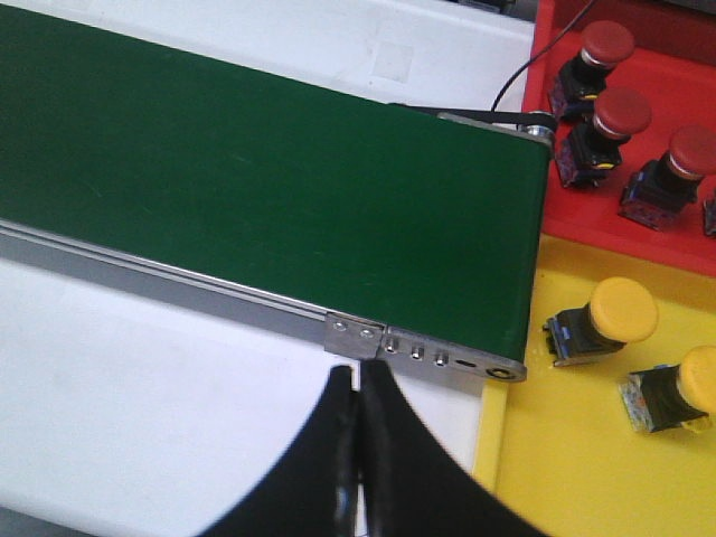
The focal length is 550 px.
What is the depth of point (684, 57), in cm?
49.8
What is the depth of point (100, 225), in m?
0.311
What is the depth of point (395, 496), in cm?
6.8
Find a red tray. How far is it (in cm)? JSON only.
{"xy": [677, 84], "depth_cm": 48.7}
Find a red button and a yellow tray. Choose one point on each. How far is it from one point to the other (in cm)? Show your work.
Red button: pixel (608, 41), depth: about 39.5 cm
Yellow tray: pixel (575, 470), depth: about 34.2 cm
Gap across the image: about 28.7 cm
Depth gap = 39.5 - 34.2 = 5.3 cm
Total distance = sqrt(gap across the image^2 + depth gap^2) = sqrt(28.7^2 + 5.3^2) = 29.2 cm
